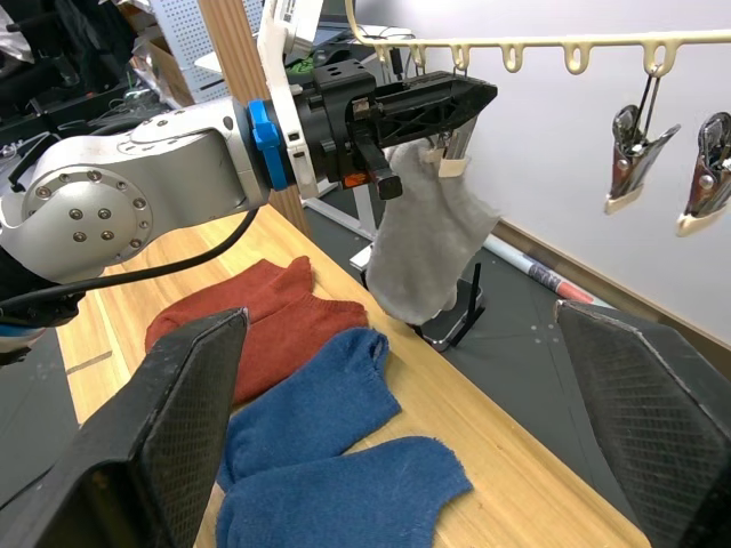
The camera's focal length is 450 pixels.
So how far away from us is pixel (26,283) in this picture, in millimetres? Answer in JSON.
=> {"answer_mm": 219}
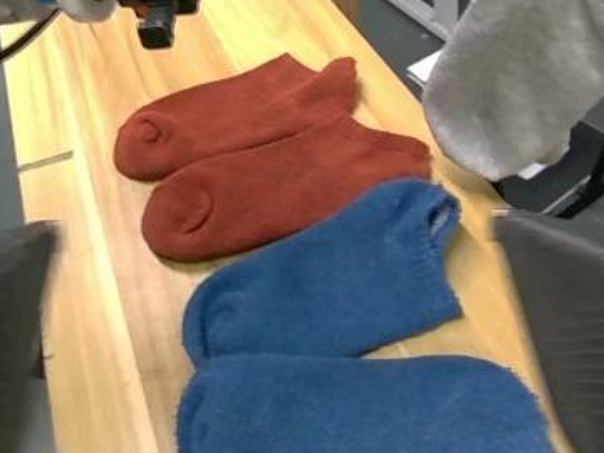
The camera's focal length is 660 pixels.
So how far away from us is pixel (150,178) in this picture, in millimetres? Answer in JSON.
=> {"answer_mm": 465}
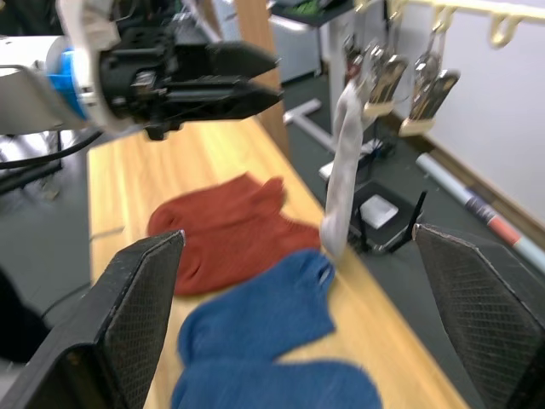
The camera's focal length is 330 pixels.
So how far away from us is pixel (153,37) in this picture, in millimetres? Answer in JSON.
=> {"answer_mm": 210}
